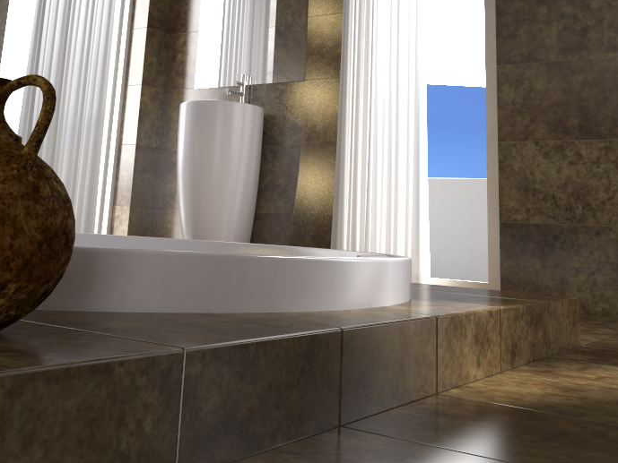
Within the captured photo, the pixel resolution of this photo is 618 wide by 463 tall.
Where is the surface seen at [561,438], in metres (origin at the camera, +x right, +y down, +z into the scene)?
(0.33, 0.26, 1.15)

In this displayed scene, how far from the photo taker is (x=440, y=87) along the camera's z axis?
60.3 feet

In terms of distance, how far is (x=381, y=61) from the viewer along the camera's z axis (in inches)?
154

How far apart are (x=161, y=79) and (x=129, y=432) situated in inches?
161

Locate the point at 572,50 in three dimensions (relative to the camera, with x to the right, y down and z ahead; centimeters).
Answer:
(117, -80, 344)

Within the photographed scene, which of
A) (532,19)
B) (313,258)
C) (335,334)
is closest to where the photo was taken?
(335,334)

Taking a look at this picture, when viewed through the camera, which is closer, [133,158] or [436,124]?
[133,158]

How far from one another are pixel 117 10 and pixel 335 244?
201cm

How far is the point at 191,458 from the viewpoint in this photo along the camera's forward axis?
2.81 feet

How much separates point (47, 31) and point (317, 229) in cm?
174

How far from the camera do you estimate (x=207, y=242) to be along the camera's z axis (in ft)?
8.96

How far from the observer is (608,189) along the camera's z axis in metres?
3.37

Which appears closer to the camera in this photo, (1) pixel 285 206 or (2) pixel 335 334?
(2) pixel 335 334

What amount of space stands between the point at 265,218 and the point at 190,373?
3.41 m

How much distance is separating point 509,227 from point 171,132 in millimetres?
2077

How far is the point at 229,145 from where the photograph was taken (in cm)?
395

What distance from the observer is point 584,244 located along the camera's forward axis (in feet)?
11.2

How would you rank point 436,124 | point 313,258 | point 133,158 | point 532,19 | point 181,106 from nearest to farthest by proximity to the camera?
point 313,258 → point 532,19 → point 181,106 → point 133,158 → point 436,124

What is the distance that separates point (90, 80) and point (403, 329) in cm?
328

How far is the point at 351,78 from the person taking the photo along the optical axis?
400cm

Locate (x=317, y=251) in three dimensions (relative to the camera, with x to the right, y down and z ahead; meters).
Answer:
(0.02, 0.05, 2.46)

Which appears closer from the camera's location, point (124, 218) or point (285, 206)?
point (285, 206)

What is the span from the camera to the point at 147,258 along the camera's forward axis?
3.78 ft
